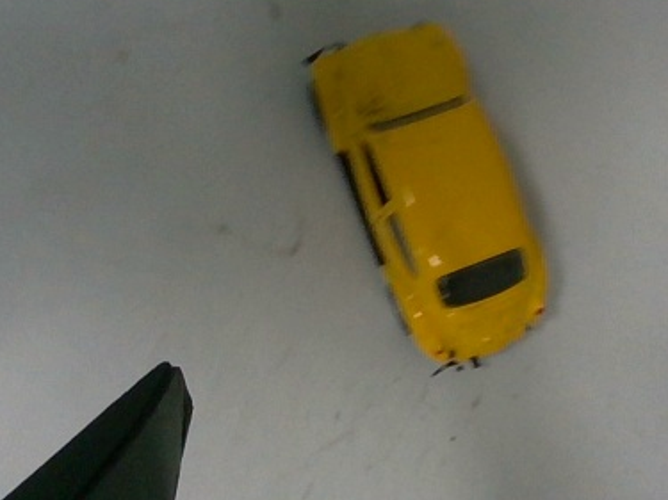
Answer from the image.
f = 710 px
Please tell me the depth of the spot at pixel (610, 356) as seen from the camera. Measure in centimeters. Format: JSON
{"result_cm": 22.1}
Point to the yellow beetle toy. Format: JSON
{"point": [430, 193]}
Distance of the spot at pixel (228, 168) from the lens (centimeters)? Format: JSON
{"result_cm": 22.7}
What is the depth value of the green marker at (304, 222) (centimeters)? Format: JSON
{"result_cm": null}
